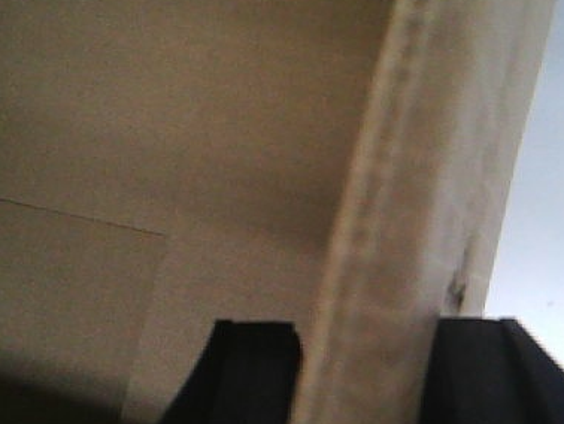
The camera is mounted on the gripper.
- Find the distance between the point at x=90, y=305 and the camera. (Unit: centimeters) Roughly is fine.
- 36 centimeters.
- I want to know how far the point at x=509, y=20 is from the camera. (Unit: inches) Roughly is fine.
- 4 inches.
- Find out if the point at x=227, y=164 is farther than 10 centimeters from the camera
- Yes.
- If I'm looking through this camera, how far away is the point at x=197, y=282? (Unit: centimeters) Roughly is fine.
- 34 centimeters.
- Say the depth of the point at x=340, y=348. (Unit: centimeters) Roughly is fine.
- 7 centimeters.
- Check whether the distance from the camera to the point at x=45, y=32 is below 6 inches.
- No.
